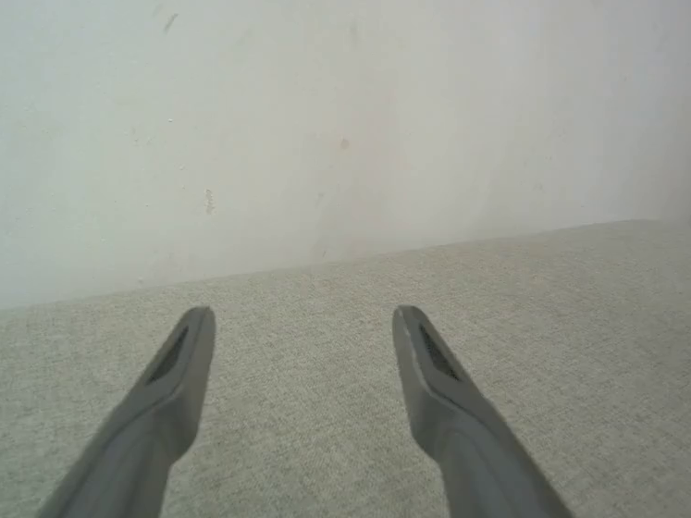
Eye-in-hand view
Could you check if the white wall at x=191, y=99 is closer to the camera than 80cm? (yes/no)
yes

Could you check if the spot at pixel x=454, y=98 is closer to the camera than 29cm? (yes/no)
no

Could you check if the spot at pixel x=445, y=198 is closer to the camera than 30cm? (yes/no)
no

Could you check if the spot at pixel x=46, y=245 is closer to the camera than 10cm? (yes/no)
no

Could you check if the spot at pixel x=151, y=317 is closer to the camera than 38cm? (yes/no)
yes

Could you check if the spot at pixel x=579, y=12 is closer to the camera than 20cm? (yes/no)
no

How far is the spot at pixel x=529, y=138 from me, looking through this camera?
53.9cm

